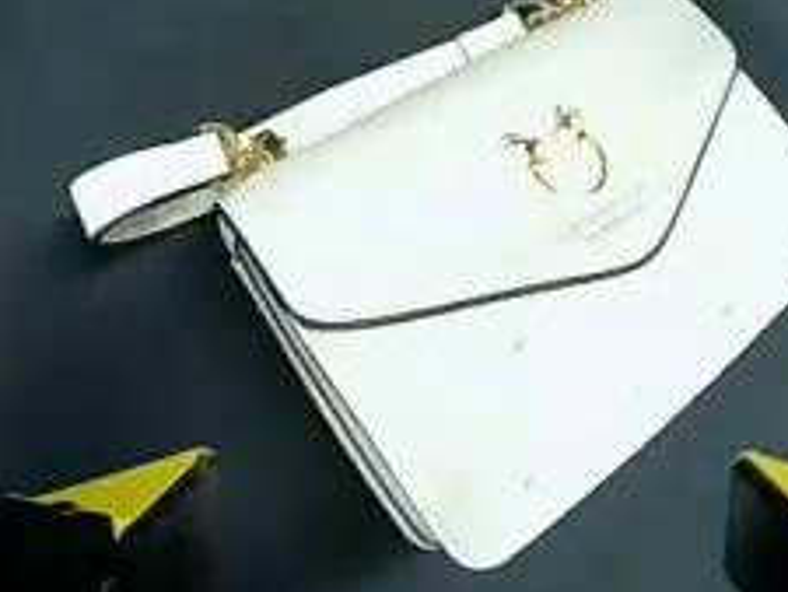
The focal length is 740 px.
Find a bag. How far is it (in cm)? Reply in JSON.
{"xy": [523, 260], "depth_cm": 22.7}
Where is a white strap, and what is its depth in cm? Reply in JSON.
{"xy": [148, 190], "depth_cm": 21.7}
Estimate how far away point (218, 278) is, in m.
0.251
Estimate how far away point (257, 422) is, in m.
0.241
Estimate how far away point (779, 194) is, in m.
0.266
